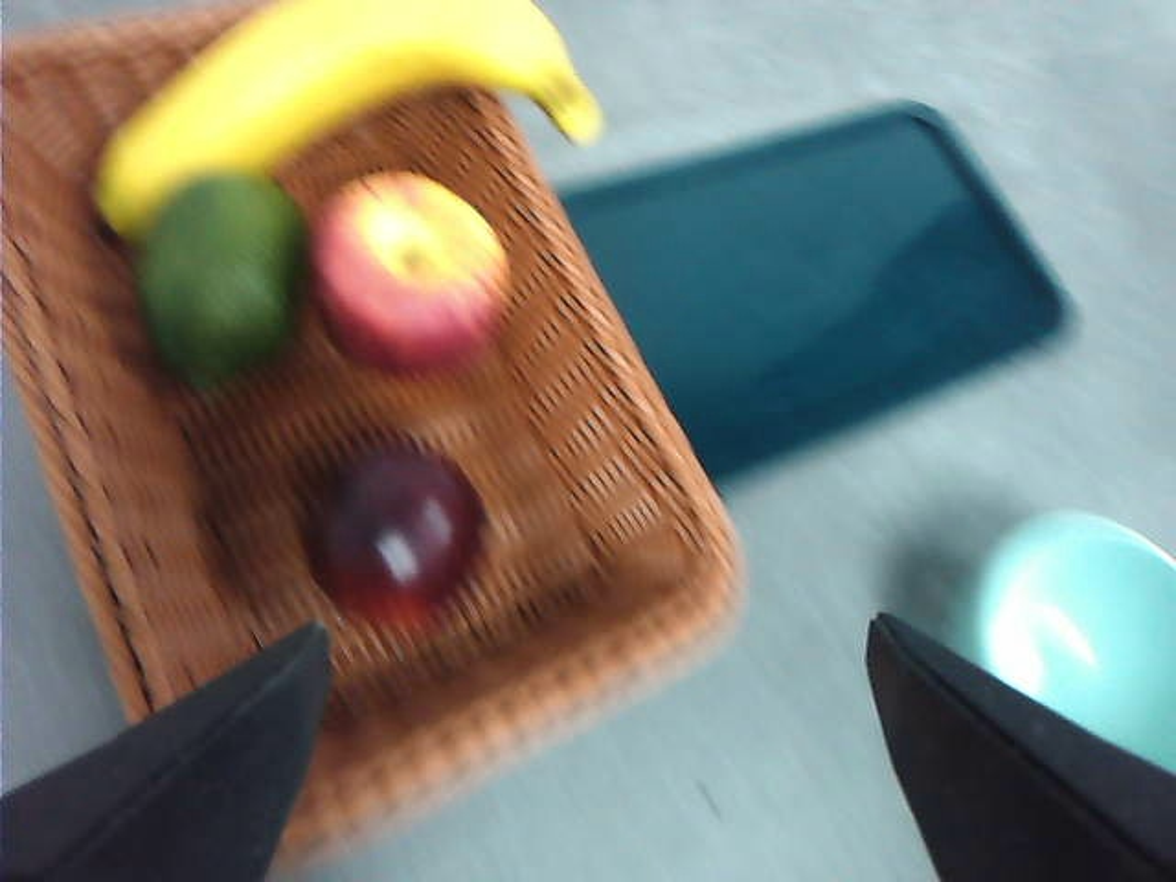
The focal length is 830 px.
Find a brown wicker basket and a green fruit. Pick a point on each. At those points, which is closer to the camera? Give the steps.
Brown wicker basket: at (554, 423), depth ≈ 34.4 cm
Green fruit: at (223, 276), depth ≈ 29.1 cm
Comparison: 29.1 < 34.4
Closer: green fruit
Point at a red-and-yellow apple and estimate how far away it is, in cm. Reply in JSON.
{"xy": [408, 267], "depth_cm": 29.4}
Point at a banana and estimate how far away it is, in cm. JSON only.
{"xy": [315, 76], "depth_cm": 31.6}
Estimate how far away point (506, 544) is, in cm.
33.5
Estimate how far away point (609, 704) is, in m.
0.330
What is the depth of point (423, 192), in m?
0.303
